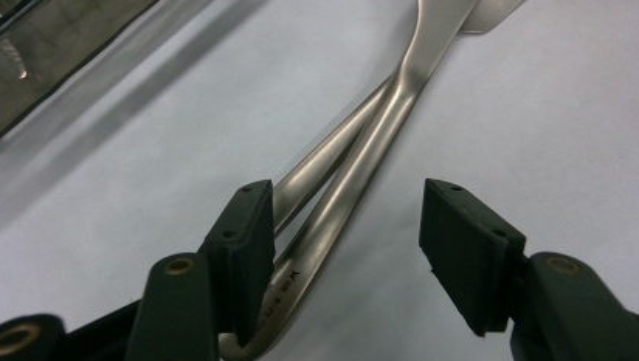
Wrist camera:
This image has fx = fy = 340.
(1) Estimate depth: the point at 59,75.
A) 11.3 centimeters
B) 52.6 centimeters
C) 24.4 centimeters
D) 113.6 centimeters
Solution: A
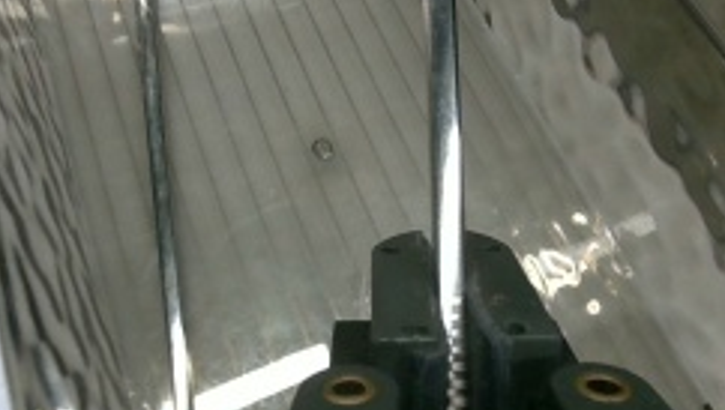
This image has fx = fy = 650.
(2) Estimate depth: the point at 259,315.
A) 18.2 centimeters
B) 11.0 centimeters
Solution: A
